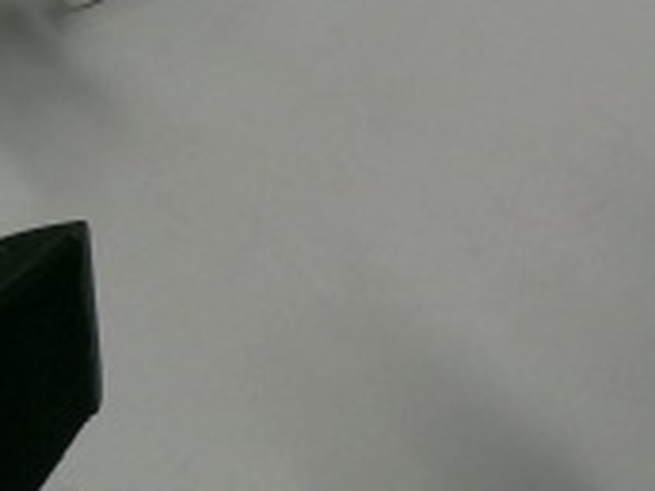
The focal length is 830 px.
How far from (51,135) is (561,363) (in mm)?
218

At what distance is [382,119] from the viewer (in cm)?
24.8

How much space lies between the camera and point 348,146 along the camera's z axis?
0.811 feet

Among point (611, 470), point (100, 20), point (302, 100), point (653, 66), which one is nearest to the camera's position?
point (611, 470)

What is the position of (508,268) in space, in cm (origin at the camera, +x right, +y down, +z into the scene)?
(4.4, 0.5, 20.0)

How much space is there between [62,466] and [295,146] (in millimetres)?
110

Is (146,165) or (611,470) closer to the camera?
(611,470)

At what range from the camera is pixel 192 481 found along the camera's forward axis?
0.671 feet

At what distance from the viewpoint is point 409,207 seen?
0.224m

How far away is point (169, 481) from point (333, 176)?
0.093m

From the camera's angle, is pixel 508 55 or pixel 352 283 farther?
pixel 508 55

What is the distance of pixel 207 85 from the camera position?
0.295 m

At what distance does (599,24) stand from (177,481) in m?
0.169

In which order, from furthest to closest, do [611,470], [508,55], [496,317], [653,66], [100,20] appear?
[100,20] → [508,55] → [653,66] → [496,317] → [611,470]

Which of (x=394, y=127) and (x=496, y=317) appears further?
(x=394, y=127)

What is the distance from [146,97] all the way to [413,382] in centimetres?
16.6

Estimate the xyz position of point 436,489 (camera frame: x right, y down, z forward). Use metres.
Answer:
(0.023, 0.051, 0.177)

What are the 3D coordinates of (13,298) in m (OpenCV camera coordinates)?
(-0.030, 0.005, 0.083)

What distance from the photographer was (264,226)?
24.3 centimetres

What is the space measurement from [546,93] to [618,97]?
2.1 cm

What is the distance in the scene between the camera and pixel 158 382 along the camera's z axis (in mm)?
227

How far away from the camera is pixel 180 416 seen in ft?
0.713

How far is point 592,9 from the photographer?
237 mm
